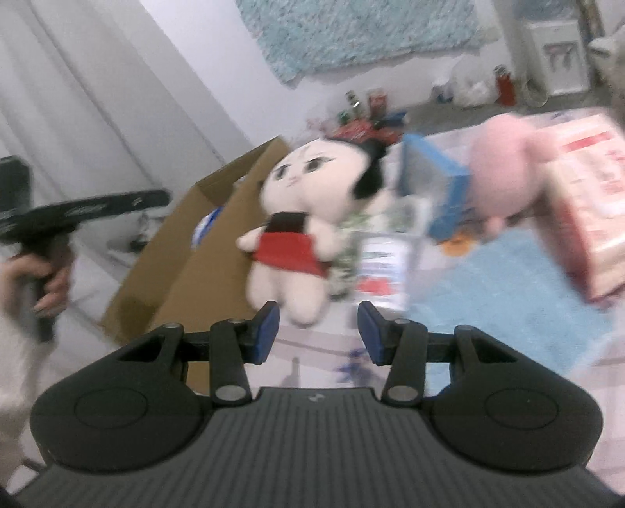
The distance from the camera to point (439, 32) is 114.1 centimeters.
The camera depth at point (248, 123) is 146.6 centimeters.
Along the depth axis, point (230, 98) lies beyond point (311, 180) by 106.6 centimeters.
The distance from the camera to point (263, 258) is 32.8 centimeters.
When point (155, 87) and point (424, 217) are compared by camera distance, the farther is point (155, 87).
The distance of point (155, 87) from point (311, 180) is about 156.1 centimeters.
